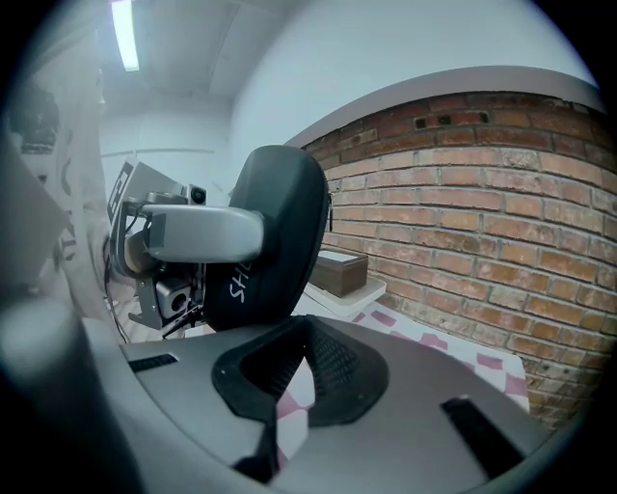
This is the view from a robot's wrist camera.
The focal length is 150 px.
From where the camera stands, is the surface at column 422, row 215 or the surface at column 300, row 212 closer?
the surface at column 300, row 212
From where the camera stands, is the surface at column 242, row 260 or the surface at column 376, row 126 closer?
the surface at column 242, row 260
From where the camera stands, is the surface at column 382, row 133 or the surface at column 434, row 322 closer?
the surface at column 434, row 322
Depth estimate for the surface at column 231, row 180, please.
approximately 161.5 centimeters
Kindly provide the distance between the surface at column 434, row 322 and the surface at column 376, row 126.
approximately 68.2 centimeters
